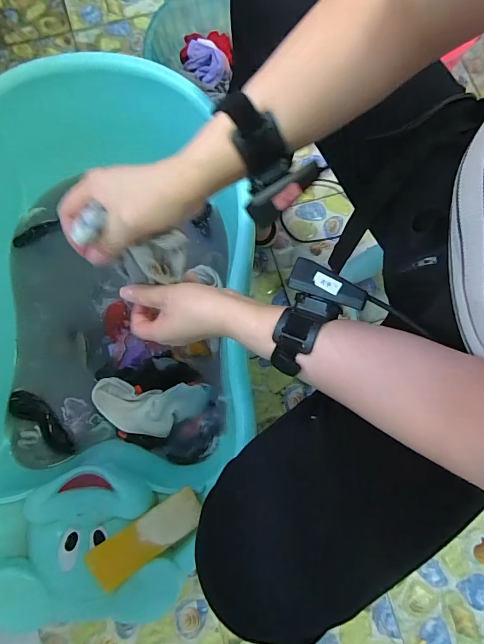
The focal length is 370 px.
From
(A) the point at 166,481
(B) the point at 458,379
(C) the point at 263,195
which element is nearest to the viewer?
(B) the point at 458,379

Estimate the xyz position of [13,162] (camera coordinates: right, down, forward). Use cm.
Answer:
(-36.7, -25.6, 58.8)

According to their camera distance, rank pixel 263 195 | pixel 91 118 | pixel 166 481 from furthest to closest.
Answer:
pixel 91 118 > pixel 166 481 > pixel 263 195

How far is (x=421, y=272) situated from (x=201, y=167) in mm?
214

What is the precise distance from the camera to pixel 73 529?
482 mm

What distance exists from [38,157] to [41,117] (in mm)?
60

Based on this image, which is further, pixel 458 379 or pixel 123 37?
pixel 123 37

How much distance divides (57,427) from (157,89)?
1.894 ft

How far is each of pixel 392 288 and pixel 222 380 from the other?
0.356 meters

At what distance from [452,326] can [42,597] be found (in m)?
0.570

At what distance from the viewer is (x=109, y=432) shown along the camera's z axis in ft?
2.040

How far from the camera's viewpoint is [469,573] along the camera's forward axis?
646 mm

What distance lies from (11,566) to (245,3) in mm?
756

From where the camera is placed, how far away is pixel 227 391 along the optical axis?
0.640 meters

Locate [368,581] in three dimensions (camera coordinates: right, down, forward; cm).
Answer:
(9.0, 18.6, 26.1)

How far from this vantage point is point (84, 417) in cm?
62.1

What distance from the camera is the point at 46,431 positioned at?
2.012ft

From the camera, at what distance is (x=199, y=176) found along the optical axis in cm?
28.6

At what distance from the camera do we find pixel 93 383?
0.636 m

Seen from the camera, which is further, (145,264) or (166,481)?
(166,481)

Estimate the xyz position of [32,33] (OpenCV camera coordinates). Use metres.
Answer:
(-0.491, -0.677, 0.858)

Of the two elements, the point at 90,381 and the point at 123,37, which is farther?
the point at 123,37

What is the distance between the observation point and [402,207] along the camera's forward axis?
0.364 m
